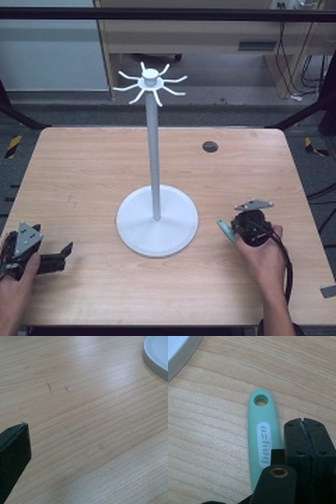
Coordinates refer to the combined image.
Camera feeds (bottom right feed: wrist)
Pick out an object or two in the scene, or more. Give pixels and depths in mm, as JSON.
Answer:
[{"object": "mint-green handle", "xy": [263, 434], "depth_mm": 112}]

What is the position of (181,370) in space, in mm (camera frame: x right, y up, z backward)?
(-43, 30, -144)

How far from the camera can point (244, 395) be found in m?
0.13

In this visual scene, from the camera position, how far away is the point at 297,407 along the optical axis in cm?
12.6

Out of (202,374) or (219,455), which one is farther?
(202,374)

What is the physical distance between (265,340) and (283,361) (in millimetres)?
21

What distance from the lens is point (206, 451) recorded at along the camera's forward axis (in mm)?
121

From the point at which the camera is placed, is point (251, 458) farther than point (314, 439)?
Yes

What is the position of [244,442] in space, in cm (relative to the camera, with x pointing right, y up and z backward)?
(-0.4, -1.2, -12.1)

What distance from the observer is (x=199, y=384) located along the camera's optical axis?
0.456 feet

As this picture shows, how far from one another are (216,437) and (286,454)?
2.23 inches

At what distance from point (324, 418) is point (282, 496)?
7.4 centimetres

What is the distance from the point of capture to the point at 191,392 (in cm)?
13.7

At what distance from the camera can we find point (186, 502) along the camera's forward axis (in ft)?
0.37

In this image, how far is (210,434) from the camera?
12.5 cm

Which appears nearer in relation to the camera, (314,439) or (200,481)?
(314,439)

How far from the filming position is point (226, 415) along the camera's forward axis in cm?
12.9

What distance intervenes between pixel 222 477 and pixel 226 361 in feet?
0.24
